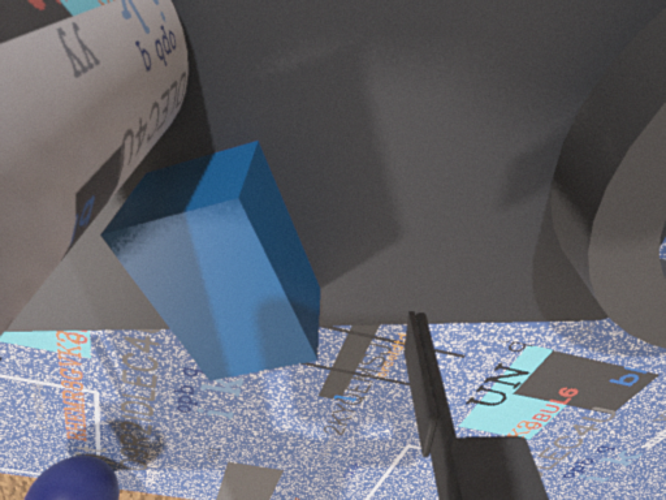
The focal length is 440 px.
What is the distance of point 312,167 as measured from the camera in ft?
0.403

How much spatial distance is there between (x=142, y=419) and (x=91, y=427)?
26mm

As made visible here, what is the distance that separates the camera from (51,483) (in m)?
0.194

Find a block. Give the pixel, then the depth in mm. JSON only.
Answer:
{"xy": [221, 262], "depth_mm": 104}

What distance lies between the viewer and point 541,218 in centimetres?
13.3

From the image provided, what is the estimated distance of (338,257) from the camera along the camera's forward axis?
0.142 m

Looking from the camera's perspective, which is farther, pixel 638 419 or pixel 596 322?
pixel 638 419

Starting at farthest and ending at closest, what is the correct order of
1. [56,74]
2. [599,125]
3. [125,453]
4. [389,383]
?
[125,453]
[389,383]
[599,125]
[56,74]

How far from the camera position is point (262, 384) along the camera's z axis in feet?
0.605

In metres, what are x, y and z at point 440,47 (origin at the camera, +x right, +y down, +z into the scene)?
(0.025, -0.048, 0.104)

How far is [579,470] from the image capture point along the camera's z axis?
0.743ft

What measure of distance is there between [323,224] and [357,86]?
0.042m

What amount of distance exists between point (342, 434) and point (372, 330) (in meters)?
0.072

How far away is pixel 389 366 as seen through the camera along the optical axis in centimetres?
17.7

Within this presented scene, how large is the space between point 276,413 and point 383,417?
1.89 inches

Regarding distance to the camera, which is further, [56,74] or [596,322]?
[596,322]

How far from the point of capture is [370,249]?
0.140 m

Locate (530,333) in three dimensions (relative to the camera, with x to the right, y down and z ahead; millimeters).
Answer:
(74, 31, 165)
